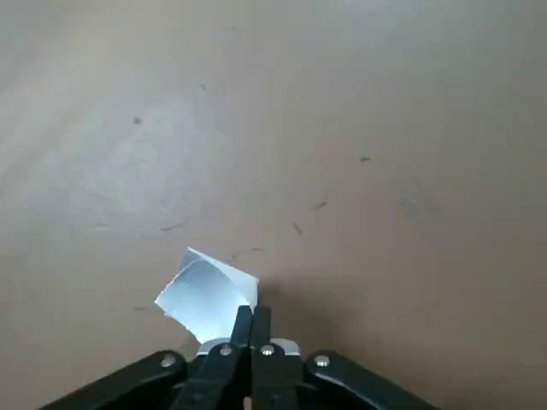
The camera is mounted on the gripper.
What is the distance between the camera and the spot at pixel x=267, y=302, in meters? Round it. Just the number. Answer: 0.19
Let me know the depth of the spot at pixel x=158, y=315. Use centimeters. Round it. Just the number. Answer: 21
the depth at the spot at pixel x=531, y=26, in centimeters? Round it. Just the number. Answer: 18
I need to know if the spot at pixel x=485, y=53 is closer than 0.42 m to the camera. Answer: Yes
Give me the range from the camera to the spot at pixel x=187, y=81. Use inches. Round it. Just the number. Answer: 9
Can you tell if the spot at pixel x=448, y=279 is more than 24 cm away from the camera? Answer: No
